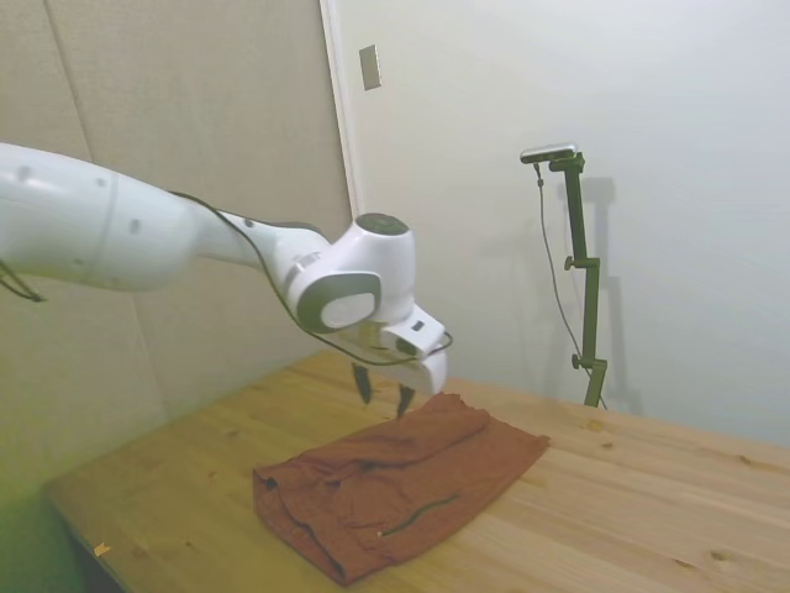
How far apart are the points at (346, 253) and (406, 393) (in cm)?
26.9
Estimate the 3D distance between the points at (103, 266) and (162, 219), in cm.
6.4
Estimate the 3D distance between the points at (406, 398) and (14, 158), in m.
0.56
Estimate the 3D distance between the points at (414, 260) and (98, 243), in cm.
35.4
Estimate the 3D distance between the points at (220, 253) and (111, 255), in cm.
18.4
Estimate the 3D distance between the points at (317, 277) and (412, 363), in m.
0.21
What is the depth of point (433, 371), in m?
0.67
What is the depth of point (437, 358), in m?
0.68
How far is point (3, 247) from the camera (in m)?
0.37
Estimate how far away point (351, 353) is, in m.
0.76
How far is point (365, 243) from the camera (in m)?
0.59
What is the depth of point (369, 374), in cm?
79.2
